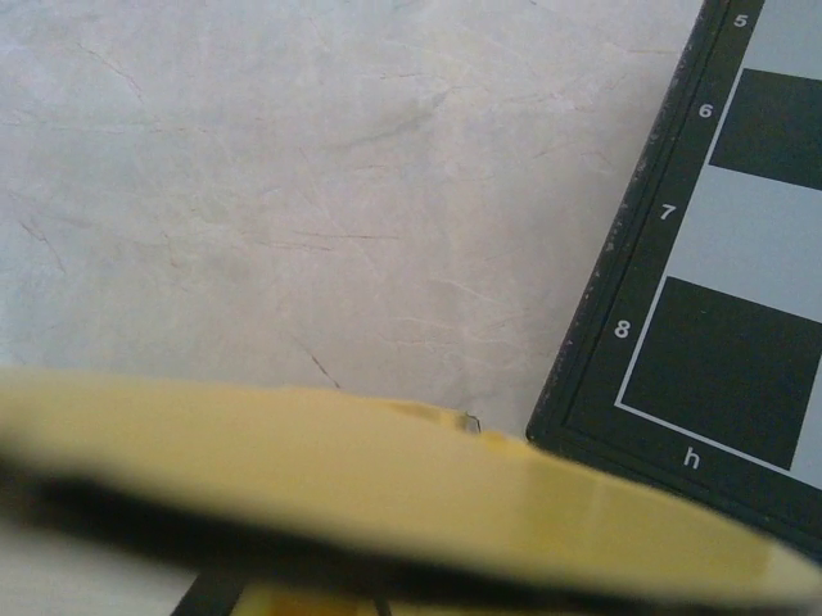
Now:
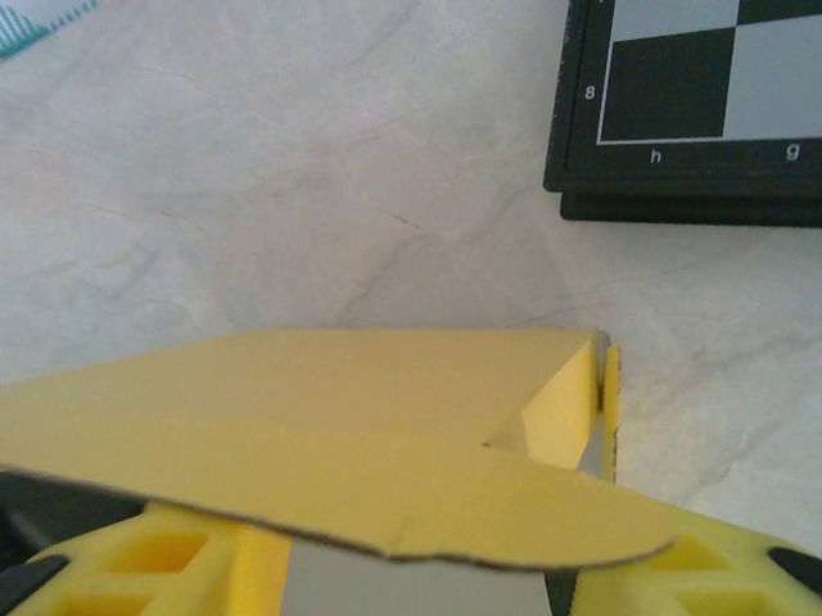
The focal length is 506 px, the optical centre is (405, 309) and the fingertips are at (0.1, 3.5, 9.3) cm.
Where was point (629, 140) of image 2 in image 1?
[661, 419]
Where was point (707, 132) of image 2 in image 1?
[769, 458]
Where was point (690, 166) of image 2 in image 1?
[738, 495]
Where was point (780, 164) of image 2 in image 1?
out of view
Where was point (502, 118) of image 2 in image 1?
[488, 291]
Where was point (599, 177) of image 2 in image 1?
[606, 455]
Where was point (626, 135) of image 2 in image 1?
[657, 410]
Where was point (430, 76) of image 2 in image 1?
[417, 203]
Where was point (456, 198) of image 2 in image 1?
[399, 367]
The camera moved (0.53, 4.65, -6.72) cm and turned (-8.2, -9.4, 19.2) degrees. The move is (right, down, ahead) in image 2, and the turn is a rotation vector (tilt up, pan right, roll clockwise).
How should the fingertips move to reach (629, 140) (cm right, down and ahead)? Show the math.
Match in image 1: (661, 419)
Lens distortion: small
With the camera's turn undone = (661, 419) rotated by (8.2, 9.4, -19.2) degrees = (784, 241)
Shift in x = 784 - 629 = 155 px
Pixels from centre = 784 - 405 = 379 px
Depth = (focal length · move right - pixels from centre · move ahead) / shift = (506 · 0.53 - 379 · (-6.72)) / 155 = (268.18 - (-2546.88)) / 155 = 2815.06 / 155 = 18.2 cm
Right of the camera ≈ 8.2 cm
Down from the camera ≈ -6.2 cm
Offset = (right, down, depth) - fingertips = (8.2, -6.2, 18.2) - (0.1, 3.5, 9.3) = (8.1, -9.7, 8.9) cm
Between the fingers? no
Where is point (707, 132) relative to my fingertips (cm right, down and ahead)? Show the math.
Match in image 1: (769, 458)
Lens distortion: small
With the camera's turn undone = (769, 458) rotated by (8.2, 9.4, -19.2) degrees = (927, 241)
Shift in x = 927 - 707 = 220 px
Pixels from centre = 927 - 405 = 522 px
Depth = (focal length · move right - pixels from centre · move ahead) / shift = (506 · 0.53 - 522 · (-6.72)) / 220 = (268.18 - (-3507.84)) / 220 = 3776.02 / 220 = 17.2 cm
Right of the camera ≈ 10.4 cm
Down from the camera ≈ -6.1 cm
Offset = (right, down, depth) - fingertips = (10.4, -6.1, 17.2) - (0.1, 3.5, 9.3) = (10.3, -9.6, 7.9) cm
Between the fingers? no
